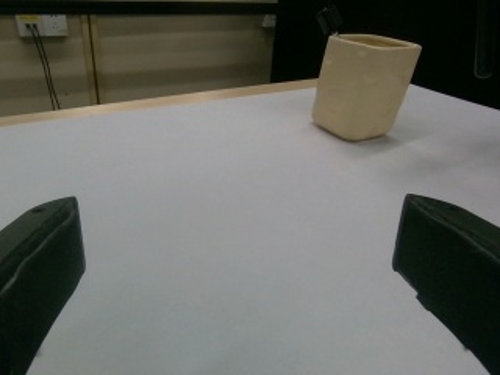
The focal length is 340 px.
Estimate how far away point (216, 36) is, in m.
1.615
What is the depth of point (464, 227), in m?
0.074
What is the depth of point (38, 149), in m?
0.350
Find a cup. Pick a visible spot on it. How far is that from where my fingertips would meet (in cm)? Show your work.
Where the fingertips would meet: pixel (234, 210), depth ≈ 11.4 cm
Cup: pixel (369, 63), depth ≈ 35.5 cm
Ahead = object depth - fingertip depth = 35.5 - 11.4 = 24.1 cm
Right of the fingertips ≈ 16.3 cm
Down from the fingertips ≈ -13.9 cm
Distance = √(ahead² + right² + down²) = √(24.1² + 16.3² + (-13.9)²) = 32.2 cm
